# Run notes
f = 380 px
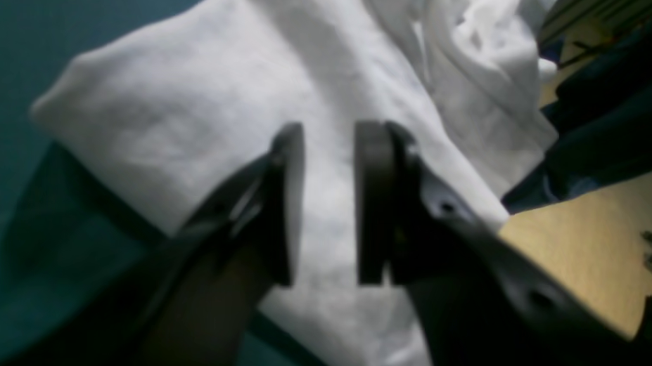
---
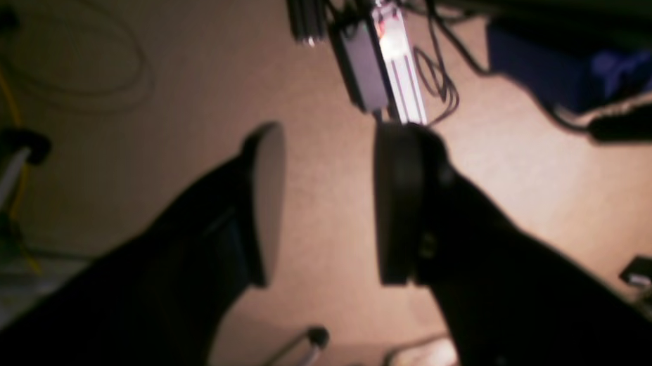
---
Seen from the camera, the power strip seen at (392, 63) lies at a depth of 0.765 meters.
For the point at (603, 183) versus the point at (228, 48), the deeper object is the point at (603, 183).
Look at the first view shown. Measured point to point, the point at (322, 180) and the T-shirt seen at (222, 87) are 0.064 meters apart.
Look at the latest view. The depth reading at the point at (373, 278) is 1.232 meters.
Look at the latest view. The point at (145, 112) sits 0.915 meters from the camera.
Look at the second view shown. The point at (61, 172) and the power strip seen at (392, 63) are 0.849 meters apart.
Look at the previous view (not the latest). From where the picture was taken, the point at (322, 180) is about 0.193 meters away.
